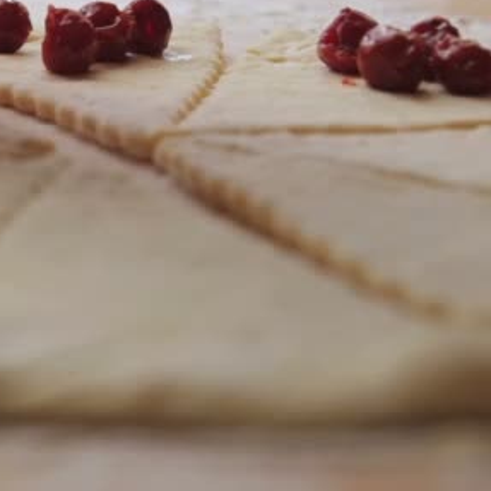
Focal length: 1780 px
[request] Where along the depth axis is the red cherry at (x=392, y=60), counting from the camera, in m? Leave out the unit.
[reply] 0.459
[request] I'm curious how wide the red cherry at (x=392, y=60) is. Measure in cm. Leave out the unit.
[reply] 1.8
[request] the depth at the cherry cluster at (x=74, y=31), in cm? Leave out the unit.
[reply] 46.3
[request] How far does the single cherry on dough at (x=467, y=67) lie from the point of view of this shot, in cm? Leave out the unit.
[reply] 45.9
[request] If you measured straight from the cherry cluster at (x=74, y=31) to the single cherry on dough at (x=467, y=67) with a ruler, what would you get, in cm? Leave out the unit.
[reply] 10.2
